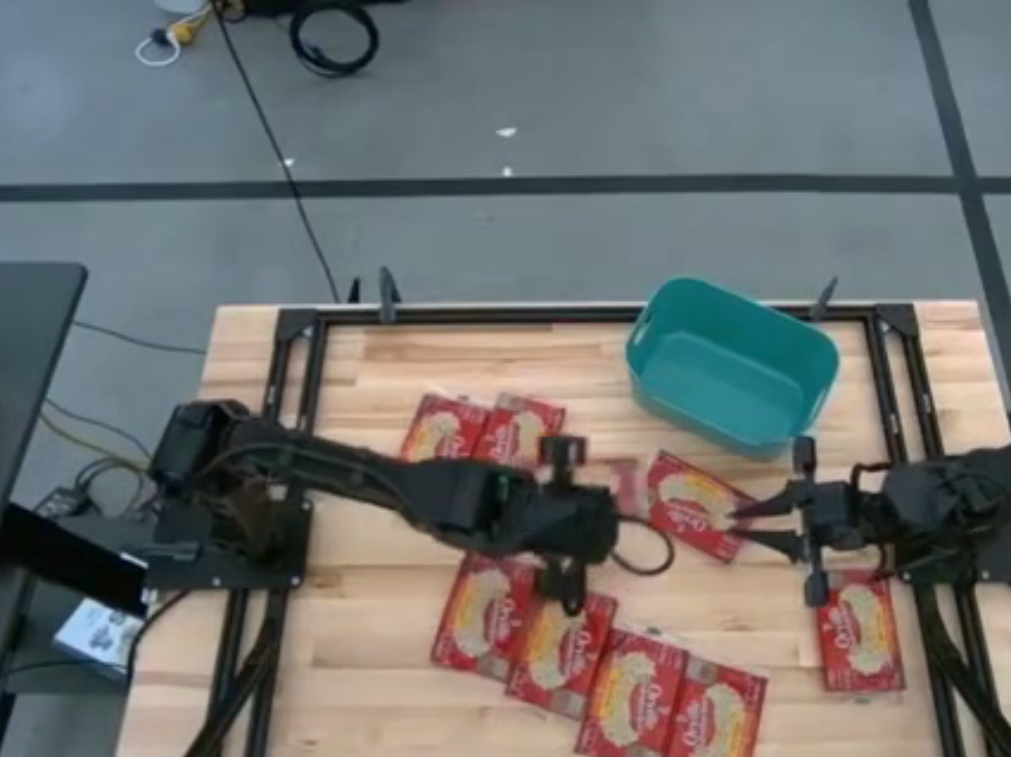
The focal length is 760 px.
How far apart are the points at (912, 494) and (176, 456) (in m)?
0.67
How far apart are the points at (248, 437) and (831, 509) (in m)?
0.54
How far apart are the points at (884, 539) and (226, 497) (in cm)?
68.2
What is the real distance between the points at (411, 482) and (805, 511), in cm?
42.3
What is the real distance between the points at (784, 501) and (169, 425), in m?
0.61
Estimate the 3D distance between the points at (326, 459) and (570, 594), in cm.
30.2
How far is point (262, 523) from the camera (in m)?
0.90
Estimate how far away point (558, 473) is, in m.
0.82
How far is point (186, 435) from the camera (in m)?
0.67
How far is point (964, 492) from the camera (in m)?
0.78
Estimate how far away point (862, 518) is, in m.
0.79
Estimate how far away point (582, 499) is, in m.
0.69
